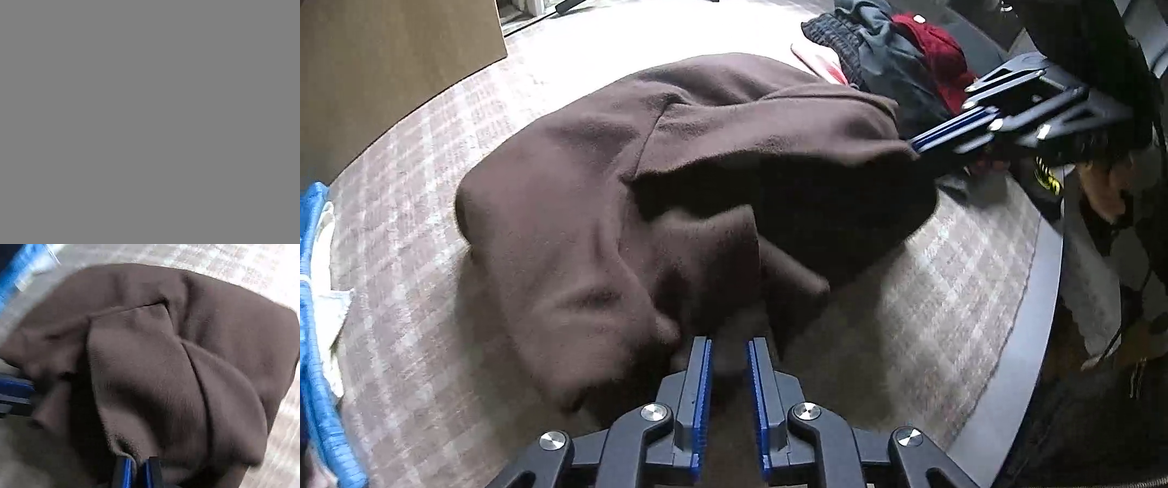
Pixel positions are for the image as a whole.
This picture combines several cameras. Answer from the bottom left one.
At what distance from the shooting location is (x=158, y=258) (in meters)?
0.358

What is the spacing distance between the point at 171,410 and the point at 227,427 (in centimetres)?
3.4

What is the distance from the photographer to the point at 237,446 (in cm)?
13.4

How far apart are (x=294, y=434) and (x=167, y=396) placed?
5.55 inches

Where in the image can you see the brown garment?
[178, 355]

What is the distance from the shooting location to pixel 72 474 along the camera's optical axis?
0.210m

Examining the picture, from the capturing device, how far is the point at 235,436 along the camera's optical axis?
0.444ft

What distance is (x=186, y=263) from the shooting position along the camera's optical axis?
0.335 metres

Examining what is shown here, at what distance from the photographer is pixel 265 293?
0.274m

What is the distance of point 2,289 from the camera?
38.1 centimetres

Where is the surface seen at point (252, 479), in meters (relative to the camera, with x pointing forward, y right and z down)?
(0.180, 0.087, 0.091)

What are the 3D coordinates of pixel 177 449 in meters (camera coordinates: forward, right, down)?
(0.139, 0.016, 0.048)

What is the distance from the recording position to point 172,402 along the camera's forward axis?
140mm

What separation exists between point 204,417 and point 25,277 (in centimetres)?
41.5
